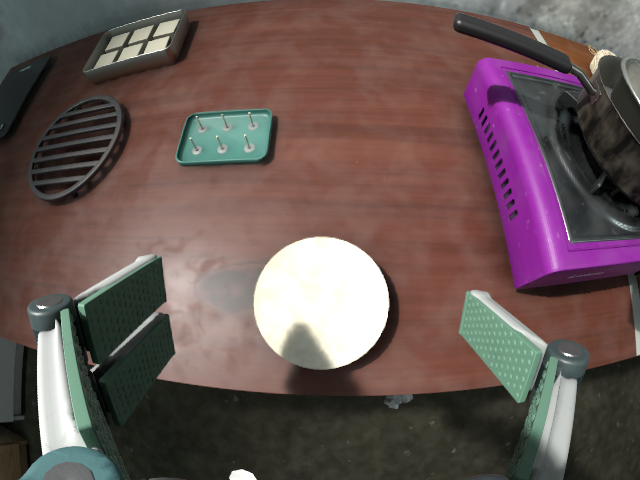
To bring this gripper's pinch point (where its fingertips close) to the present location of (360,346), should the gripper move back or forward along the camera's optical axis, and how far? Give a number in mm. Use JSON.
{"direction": "forward", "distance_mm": 95}

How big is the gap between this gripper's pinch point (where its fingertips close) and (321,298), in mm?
113

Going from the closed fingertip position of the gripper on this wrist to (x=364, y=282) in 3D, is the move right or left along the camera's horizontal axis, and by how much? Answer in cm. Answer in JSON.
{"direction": "right", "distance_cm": 4.1}

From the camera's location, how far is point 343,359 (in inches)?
10.34

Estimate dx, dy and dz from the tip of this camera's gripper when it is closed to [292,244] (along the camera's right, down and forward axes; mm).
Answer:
(-22, -35, 126)

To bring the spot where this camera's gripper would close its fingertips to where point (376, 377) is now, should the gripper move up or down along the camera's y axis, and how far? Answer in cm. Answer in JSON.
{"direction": "down", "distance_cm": 8.4}

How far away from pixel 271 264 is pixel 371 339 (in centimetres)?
10.9

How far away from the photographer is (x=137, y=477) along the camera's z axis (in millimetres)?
832

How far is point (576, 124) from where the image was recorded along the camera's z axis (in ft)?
0.951

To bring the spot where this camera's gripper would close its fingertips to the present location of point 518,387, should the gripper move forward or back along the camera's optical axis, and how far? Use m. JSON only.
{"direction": "back", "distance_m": 0.060}

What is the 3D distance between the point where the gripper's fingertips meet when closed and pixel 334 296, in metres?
0.114

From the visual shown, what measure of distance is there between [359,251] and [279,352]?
112mm

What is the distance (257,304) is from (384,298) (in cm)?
10.9

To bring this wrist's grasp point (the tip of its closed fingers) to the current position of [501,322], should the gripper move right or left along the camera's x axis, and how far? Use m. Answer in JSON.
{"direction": "right", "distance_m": 0.084}

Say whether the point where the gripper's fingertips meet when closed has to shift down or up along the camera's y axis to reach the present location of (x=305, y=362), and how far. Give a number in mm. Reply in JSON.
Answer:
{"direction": "down", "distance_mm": 62}

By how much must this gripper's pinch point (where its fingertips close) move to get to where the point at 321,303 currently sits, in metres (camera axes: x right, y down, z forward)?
(0.004, 0.015, 0.111)

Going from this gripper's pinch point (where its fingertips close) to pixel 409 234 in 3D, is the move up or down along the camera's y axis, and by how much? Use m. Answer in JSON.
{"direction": "up", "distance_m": 0.045}

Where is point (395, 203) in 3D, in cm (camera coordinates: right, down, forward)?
(7.8, -3.8, 33.5)

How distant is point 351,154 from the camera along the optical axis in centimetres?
35.7

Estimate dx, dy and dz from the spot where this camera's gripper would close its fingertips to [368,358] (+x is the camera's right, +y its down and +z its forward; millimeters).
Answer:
(46, 67, 112)
